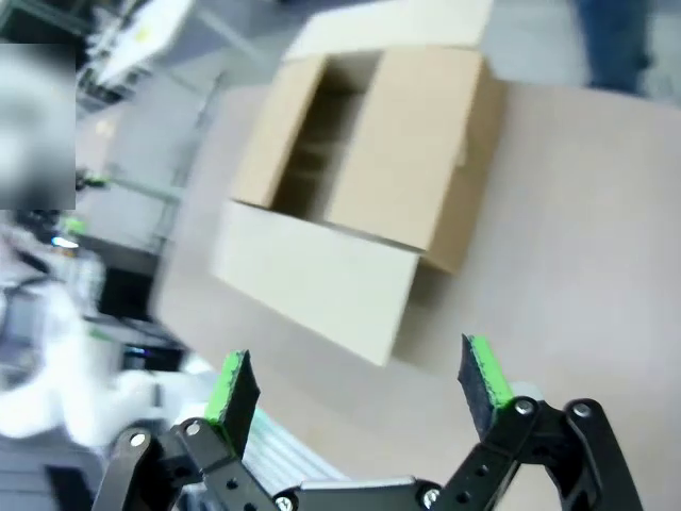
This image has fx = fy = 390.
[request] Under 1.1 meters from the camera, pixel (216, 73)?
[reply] No
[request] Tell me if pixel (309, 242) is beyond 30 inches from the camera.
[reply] No
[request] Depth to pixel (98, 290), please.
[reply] 1567 millimeters
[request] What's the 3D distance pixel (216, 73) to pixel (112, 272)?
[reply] 1929 millimeters
